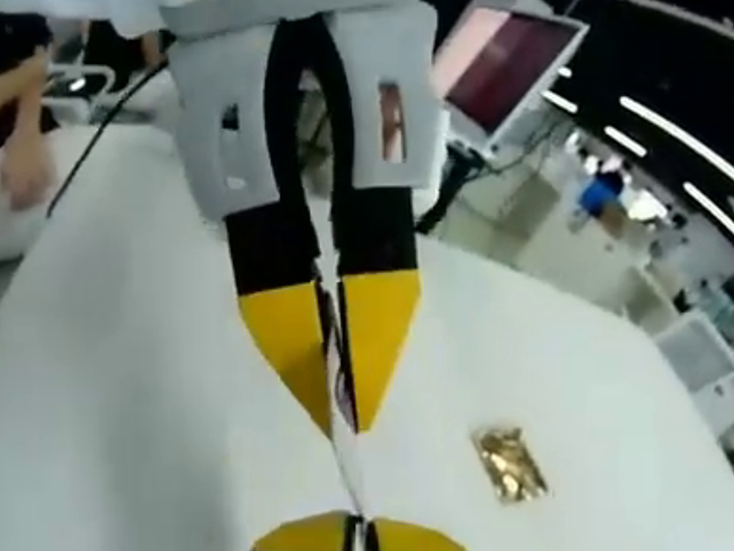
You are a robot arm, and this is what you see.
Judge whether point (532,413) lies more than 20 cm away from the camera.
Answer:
yes
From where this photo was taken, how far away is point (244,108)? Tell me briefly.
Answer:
About 10.4 cm.
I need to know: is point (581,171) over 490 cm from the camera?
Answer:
no
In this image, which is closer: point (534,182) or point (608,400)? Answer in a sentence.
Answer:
Point (608,400) is nearer.
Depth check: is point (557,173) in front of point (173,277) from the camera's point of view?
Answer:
no
